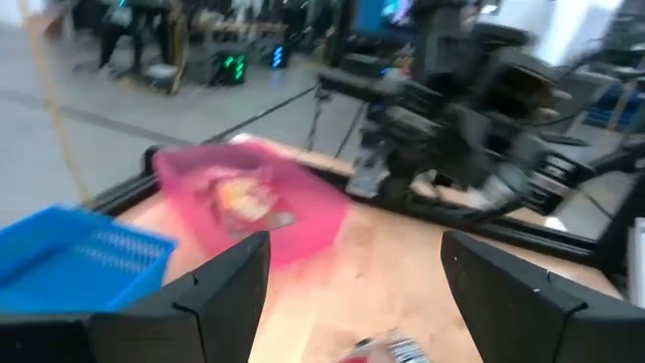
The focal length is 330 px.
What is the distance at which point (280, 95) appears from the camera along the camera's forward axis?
15.185 feet

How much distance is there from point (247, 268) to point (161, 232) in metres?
0.399

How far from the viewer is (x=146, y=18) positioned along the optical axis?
3.902 metres

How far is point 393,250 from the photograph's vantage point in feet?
1.581

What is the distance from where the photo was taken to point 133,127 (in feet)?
9.034

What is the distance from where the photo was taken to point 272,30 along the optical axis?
5.558 metres

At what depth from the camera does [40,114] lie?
103.51 inches

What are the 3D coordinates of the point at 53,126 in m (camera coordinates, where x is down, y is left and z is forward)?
(-0.449, 2.093, 2.491)

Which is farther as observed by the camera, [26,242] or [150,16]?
[150,16]

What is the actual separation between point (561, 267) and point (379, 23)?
30.31 inches

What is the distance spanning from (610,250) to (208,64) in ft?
15.435

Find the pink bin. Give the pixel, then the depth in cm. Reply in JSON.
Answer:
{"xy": [252, 202], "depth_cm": 47.0}

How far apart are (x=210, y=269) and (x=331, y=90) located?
103.0 cm

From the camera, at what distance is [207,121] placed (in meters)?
3.217

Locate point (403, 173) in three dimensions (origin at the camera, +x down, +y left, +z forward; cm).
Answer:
(-1.9, -13.6, 56.6)

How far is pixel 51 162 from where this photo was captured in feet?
6.671

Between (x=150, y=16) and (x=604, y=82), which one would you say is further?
(x=150, y=16)

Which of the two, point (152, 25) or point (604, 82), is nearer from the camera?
point (604, 82)
